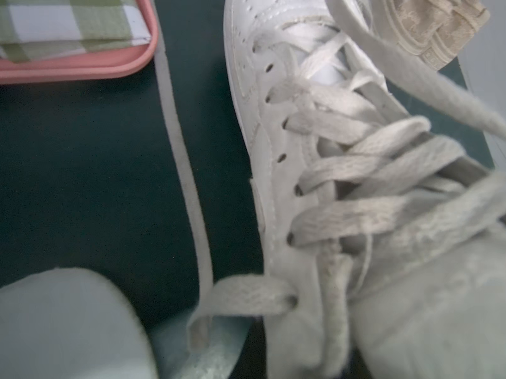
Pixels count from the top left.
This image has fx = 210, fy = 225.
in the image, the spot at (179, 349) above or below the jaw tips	below
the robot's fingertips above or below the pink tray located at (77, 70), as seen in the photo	below
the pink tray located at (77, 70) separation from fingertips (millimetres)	151
